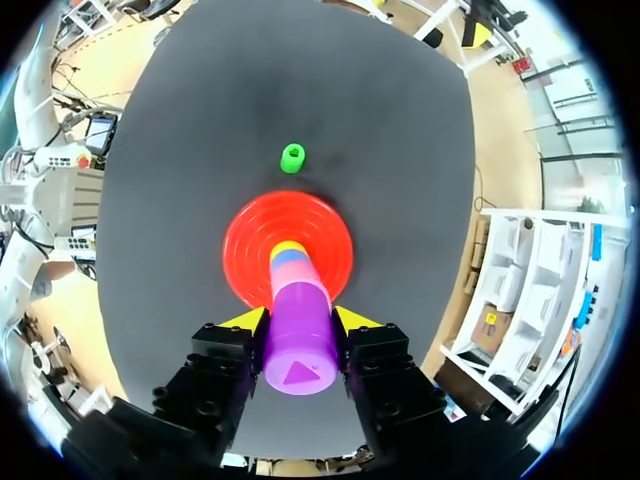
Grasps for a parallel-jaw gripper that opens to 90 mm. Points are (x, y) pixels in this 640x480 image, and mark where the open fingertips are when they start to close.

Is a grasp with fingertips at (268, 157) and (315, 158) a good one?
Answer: Yes

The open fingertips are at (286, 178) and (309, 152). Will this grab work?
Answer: Yes

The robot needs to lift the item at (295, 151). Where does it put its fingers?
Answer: [[274, 157], [310, 165]]

